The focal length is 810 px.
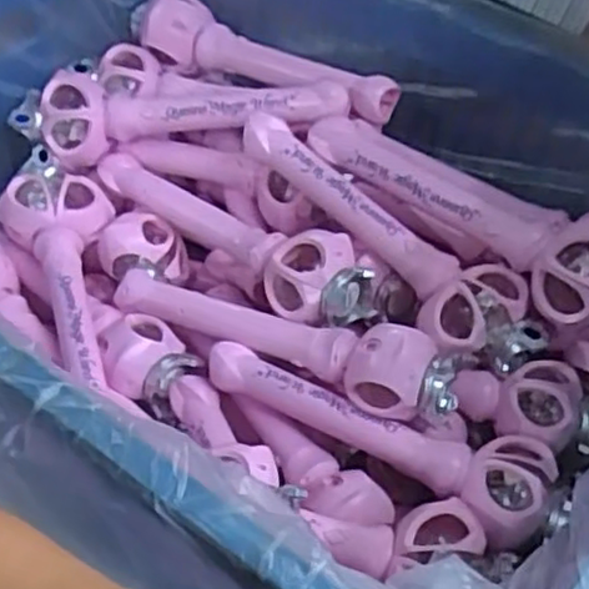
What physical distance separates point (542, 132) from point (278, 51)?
0.307m

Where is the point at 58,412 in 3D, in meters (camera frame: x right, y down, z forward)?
(-0.144, 0.072, 0.481)

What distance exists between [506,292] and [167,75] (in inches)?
18.80

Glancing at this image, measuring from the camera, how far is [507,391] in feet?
2.581

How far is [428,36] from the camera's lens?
87.7 cm

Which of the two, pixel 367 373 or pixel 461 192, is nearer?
pixel 367 373

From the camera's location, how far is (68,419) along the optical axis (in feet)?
1.568

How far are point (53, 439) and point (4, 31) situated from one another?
59.4 cm

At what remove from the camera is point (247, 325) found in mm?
794

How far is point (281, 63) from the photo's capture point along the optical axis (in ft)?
3.137

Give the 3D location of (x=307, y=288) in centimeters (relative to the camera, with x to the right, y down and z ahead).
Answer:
(1.1, -0.3, 78.4)

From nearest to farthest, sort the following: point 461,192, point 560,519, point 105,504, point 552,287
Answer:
1. point 105,504
2. point 560,519
3. point 552,287
4. point 461,192

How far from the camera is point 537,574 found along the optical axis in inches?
20.33

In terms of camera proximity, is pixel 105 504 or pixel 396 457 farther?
pixel 396 457

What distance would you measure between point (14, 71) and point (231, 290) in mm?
348

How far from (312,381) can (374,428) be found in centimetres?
7.9

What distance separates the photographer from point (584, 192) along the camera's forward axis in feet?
2.809

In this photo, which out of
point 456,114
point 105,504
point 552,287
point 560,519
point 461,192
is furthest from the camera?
point 456,114

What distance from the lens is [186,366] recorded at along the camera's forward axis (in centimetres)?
80.4

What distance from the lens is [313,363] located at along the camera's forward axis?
0.772 metres

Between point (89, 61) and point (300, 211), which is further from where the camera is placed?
point (89, 61)

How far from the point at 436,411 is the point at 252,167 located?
33.7 centimetres

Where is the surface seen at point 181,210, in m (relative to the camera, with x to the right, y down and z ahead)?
(-0.124, -0.088, 0.900)
